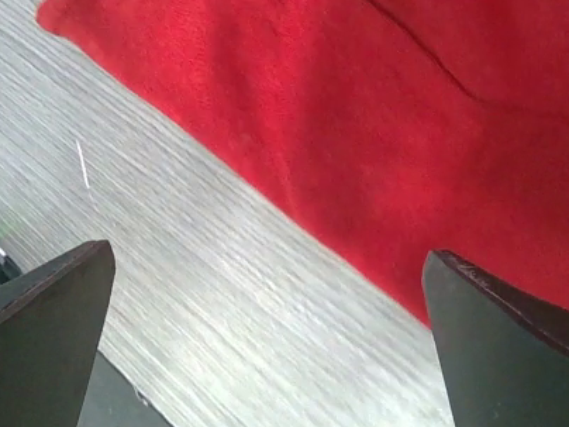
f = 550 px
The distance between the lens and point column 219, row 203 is 225 millimetres.
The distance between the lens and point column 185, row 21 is 202 millimetres.
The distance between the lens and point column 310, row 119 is 184 millimetres.
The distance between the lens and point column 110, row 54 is 226 millimetres.
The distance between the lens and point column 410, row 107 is 161 millimetres.
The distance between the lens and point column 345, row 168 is 181 millimetres.
